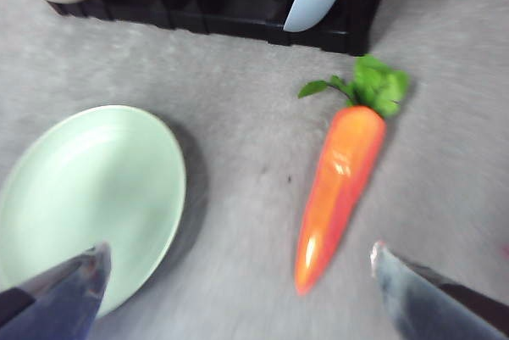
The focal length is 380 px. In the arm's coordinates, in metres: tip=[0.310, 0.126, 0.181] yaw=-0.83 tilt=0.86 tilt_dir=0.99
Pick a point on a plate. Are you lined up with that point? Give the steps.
Plate: at (85, 189)
Going straight down, the gripper lands at: (303, 311)
Error right in the image ≈ -0.206 m
Error up in the image ≈ 0.119 m
Image right, in the arm's axes = (cos(yaw), sin(yaw)) = (cos(-0.83), sin(-0.83)) = (0.675, -0.738)
Image up, in the arm's axes = (-sin(yaw), cos(yaw)) = (0.738, 0.675)
Move = error right · image right + error up · image up = -0.206 · (0.675, -0.738) + 0.119 · (0.738, 0.675) = (-0.051, 0.232) m
New position = tip + move = (0.310, 0.126) + (-0.051, 0.232) = (0.259, 0.358) m
Distance to move = √((-0.051)² + 0.232²) = 0.238 m
Lined up (within 0.02 m)? 0.238 ≥ 0.02, so no
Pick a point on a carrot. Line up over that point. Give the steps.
Carrot: at (340, 189)
Going straight down, the gripper lands at: (303, 311)
Error right in the image ≈ 0.035 m
Error up in the image ≈ 0.078 m
Image right, in the arm's axes = (cos(yaw), sin(yaw)) = (cos(-0.83), sin(-0.83)) = (0.675, -0.738)
Image up, in the arm's axes = (-sin(yaw), cos(yaw)) = (0.738, 0.675)
Move = error right · image right + error up · image up = 0.035 · (0.675, -0.738) + 0.078 · (0.738, 0.675) = (0.081, 0.027) m
New position = tip + move = (0.310, 0.126) + (0.081, 0.027) = (0.391, 0.153) m
Distance to move = √(0.081² + 0.027²) = 0.085 m
Lined up to begin with (within 0.02 m)? 0.085 ≥ 0.02, so no
